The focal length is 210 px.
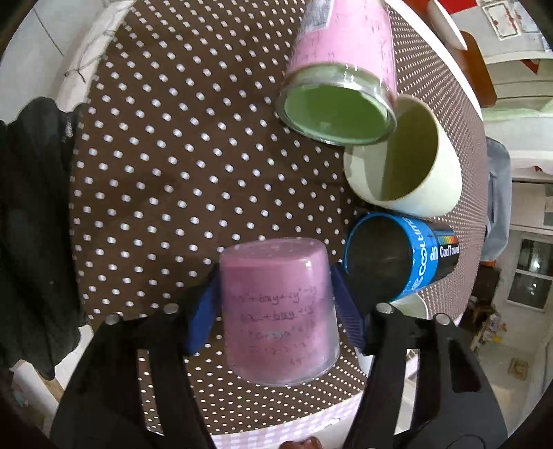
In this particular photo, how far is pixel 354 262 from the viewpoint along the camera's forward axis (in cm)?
14.0

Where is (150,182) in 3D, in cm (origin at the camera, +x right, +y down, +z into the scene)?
(-6.0, -1.5, 8.8)

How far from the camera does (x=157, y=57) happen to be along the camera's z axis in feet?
0.257

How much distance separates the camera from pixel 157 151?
88 millimetres

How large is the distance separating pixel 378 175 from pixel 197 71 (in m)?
0.136

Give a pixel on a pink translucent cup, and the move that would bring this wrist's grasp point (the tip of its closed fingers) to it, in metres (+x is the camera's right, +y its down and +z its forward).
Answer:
(278,311), offset (0.000, 0.003, -0.050)

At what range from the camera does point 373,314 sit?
70mm

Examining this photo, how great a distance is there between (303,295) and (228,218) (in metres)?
0.053

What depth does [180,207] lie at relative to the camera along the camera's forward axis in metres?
0.096

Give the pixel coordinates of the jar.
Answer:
(342, 86)

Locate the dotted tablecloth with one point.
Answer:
(156,173)

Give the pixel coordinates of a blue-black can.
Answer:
(397, 256)

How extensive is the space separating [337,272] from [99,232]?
0.122 metres

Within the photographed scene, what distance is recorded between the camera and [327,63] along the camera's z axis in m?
0.074

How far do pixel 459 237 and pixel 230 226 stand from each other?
34.1cm

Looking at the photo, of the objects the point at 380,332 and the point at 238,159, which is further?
the point at 238,159

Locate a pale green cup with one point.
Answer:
[411, 166]

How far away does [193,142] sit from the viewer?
9.5cm

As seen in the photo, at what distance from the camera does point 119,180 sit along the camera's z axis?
3.20 inches

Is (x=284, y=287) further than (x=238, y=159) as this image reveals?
No

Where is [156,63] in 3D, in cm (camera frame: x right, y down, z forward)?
(-6.4, -8.0, 7.9)
